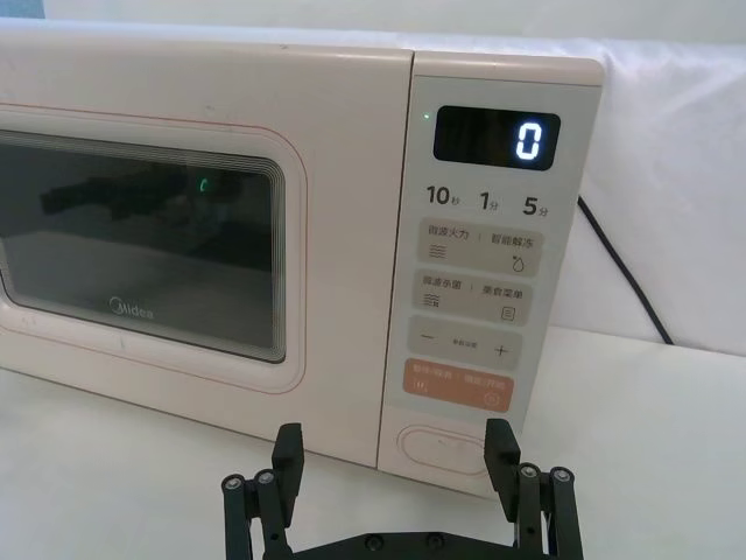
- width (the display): 2.4 cm.
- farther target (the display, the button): The button.
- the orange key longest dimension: 5.8 cm.
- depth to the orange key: 24.8 cm.
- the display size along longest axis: 5.2 cm.
